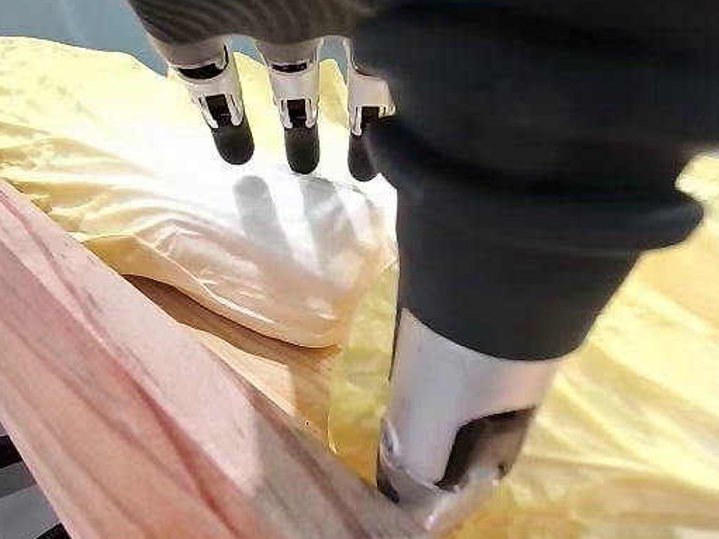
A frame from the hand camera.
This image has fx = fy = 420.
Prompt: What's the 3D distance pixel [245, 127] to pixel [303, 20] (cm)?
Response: roughly 9.5 cm

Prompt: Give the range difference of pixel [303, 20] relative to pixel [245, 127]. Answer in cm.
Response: roughly -8.8 cm

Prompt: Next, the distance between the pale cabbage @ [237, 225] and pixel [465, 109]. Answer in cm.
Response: roughly 15.2 cm

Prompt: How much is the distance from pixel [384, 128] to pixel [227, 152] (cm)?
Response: roughly 12.8 cm

